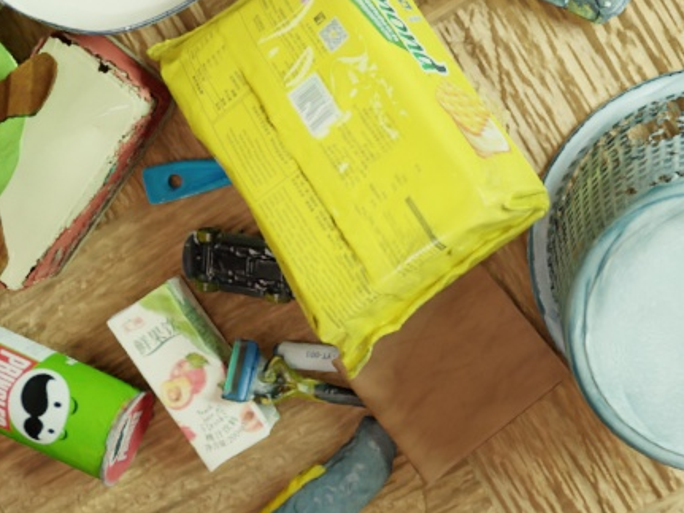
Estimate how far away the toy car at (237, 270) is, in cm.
95.2
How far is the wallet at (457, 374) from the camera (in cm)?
91.7
